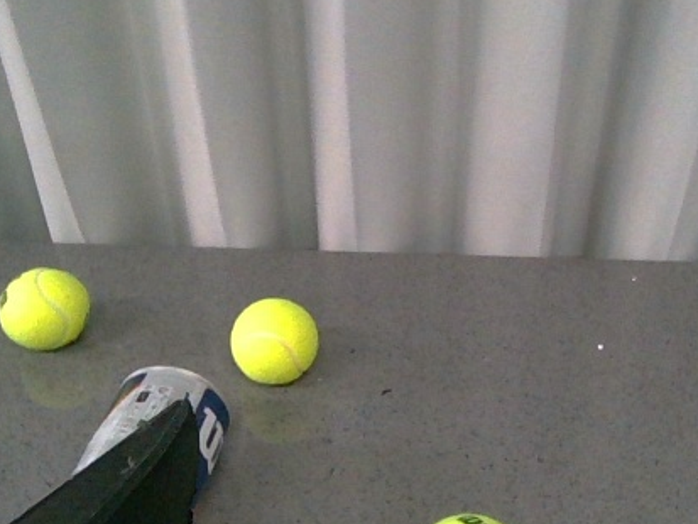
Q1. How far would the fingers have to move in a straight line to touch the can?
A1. 0.366m

